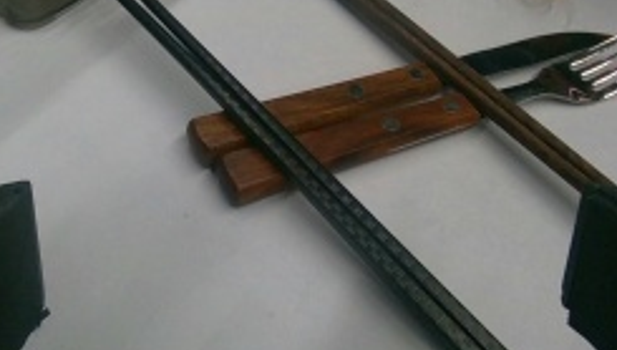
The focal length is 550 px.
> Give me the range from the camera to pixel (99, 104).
185 mm
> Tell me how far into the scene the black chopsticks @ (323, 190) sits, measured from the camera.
164 mm
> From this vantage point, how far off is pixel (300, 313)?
153 mm
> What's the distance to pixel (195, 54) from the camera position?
186 mm
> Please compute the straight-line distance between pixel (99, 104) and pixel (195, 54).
38 mm
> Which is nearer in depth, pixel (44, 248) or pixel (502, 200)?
pixel (44, 248)
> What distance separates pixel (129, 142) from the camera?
178 mm
